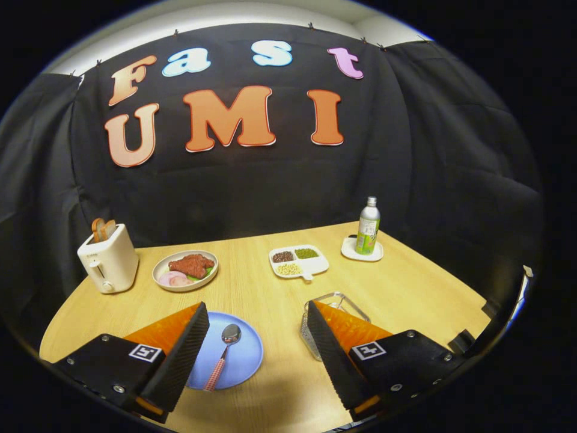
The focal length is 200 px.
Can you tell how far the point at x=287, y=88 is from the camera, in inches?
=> Its depth is about 24.5 in.
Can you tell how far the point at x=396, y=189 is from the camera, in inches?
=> Its depth is about 33.8 in.
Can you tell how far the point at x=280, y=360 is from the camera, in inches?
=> Its depth is about 9.3 in.
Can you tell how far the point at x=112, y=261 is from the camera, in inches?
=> Its depth is about 13.1 in.
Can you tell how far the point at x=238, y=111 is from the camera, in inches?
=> Its depth is about 24.5 in.
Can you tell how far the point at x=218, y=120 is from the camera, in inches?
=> Its depth is about 24.4 in.
